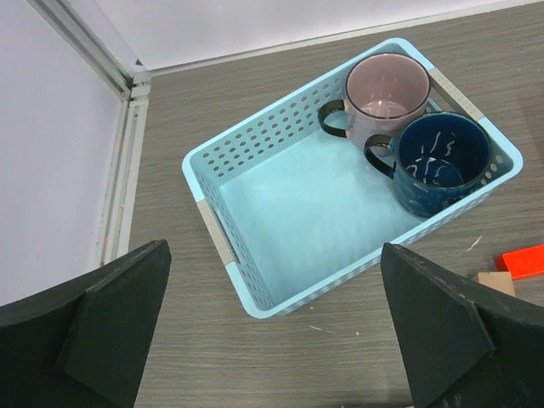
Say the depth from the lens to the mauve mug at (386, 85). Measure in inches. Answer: 16.8 in
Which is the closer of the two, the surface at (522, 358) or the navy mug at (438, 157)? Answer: the surface at (522, 358)
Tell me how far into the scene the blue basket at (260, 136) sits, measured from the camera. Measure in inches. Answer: 17.7 in
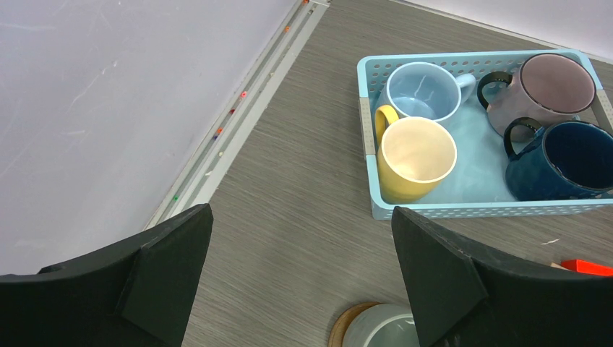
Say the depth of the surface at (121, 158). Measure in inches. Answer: 14.6 in
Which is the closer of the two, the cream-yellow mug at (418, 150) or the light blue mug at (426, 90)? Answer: the cream-yellow mug
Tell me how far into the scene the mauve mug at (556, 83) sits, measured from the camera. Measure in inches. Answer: 15.0 in
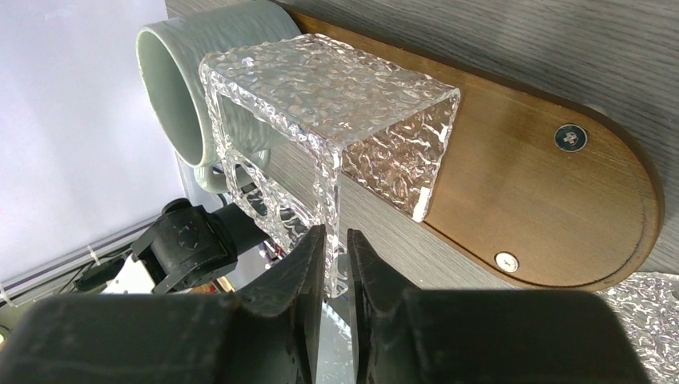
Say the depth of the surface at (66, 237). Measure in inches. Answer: 24.3 in
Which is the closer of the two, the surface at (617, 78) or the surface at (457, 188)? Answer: the surface at (617, 78)
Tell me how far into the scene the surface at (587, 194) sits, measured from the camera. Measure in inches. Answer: 5.6 in
